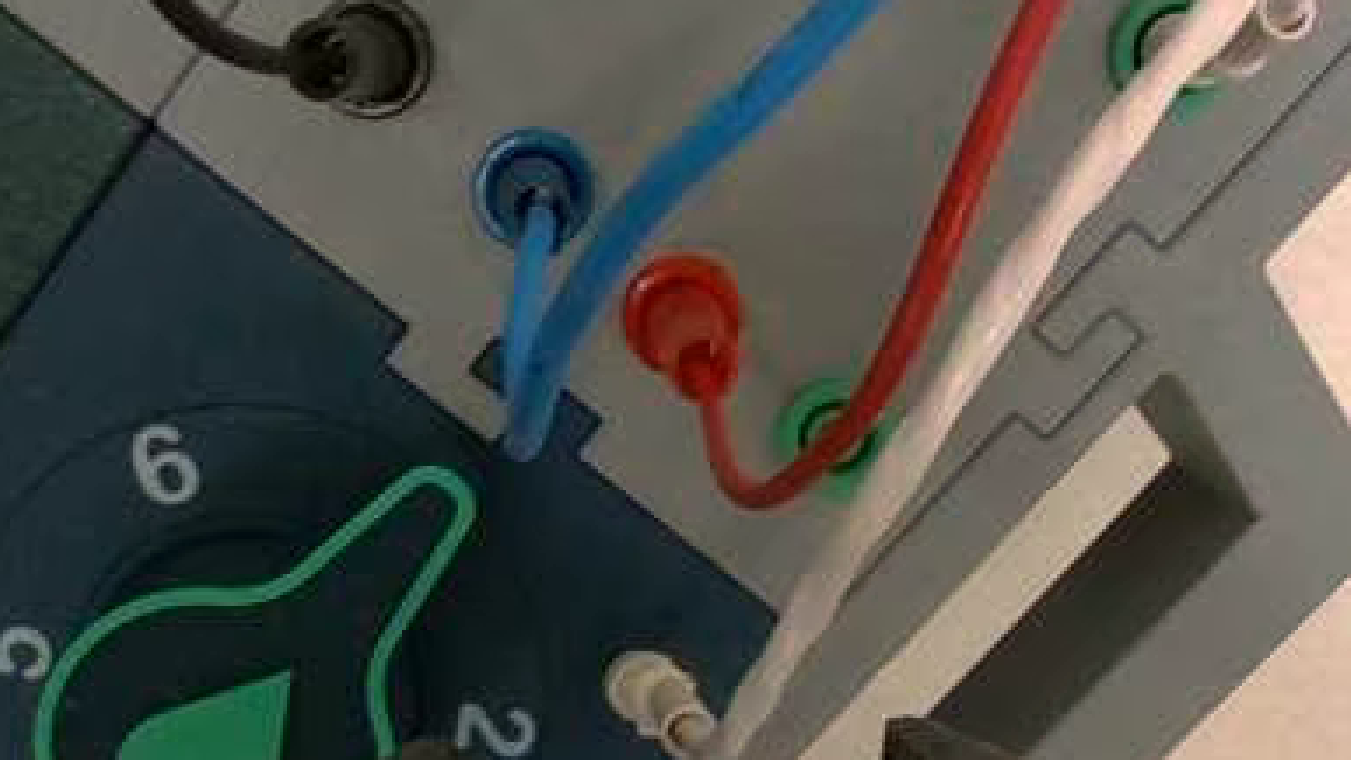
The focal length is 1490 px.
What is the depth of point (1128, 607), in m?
0.189
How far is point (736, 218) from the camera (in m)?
0.170
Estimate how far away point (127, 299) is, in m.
0.173
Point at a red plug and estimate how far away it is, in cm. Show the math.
Pixel: (687, 299)
Edge pixels: (624, 327), (740, 327)
Apparent size = 740 - 624 = 116 px
Real size ≈ 1.4 cm
Depth = focal length · real size / apparent size = 1490 · 1.4 / 116 = 18.0 cm
